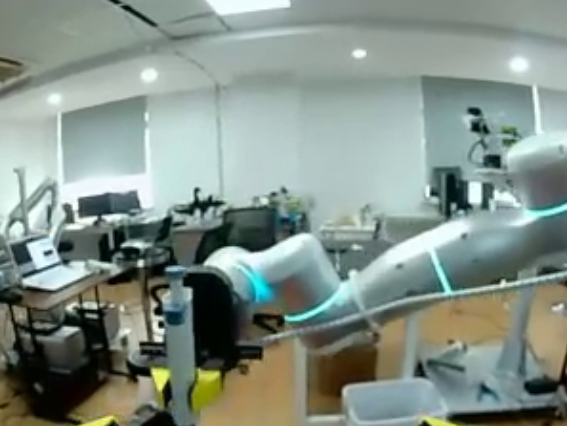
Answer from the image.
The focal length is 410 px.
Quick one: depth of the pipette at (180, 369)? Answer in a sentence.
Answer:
The picture puts the pipette at (180, 369) at a depth of 0.32 m.
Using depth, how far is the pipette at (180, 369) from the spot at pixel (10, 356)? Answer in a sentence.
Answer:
The pipette at (180, 369) and the spot at pixel (10, 356) sit about 2.86 m from each other.
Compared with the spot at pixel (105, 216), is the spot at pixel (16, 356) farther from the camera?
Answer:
no
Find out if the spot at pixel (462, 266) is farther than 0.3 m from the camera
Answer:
yes
